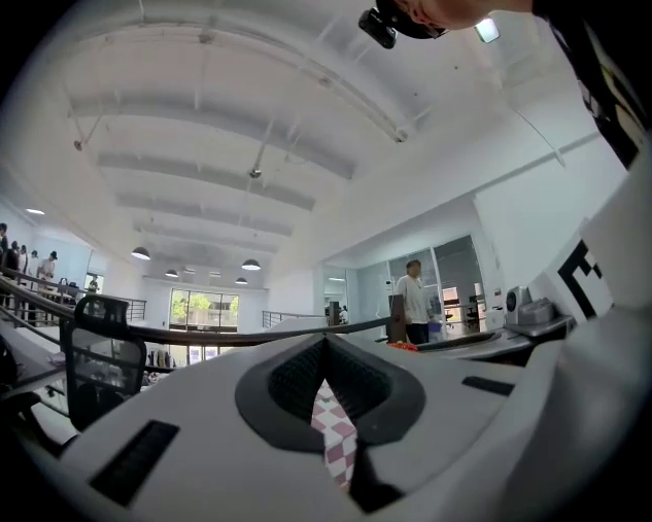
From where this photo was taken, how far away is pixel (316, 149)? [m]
2.33
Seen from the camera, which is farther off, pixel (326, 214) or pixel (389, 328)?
pixel (326, 214)
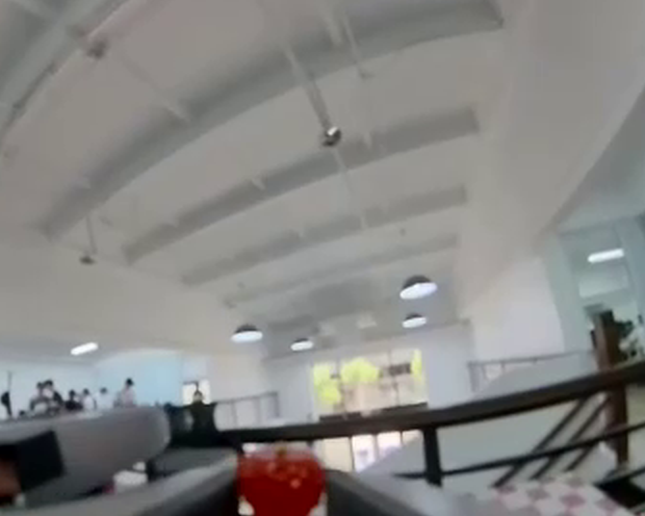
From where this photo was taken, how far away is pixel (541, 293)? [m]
3.21
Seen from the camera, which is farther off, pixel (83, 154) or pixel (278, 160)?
pixel (278, 160)
